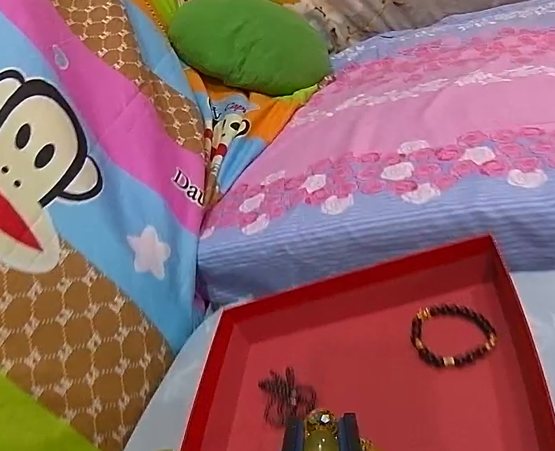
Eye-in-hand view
Q: Between the surface at (338, 251) and the surface at (433, 122), what's closest to the camera? Use a full sentence.
A: Between the surface at (338, 251) and the surface at (433, 122), the lens is nearest to the surface at (338, 251).
Q: If I drew a straight line from the surface at (450, 407) to the surface at (122, 406), how long would it be (meters)? Use a full sentence.
A: Measured point to point, the surface at (450, 407) and the surface at (122, 406) are 0.308 m apart.
Q: Report the depth value at the surface at (450, 407). In meters, please. Use a full sentence.
A: Along the camera's viewing axis, the surface at (450, 407) is 0.248 m out.
